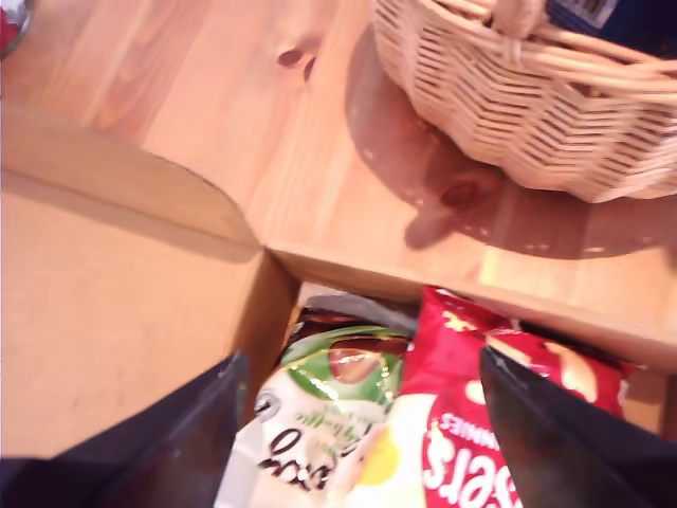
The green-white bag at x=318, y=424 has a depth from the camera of 198 millimetres.
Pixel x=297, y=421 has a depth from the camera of 196 millimetres.
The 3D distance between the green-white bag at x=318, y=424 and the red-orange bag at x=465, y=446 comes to 62 millimetres.
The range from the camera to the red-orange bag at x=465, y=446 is 163 millimetres.
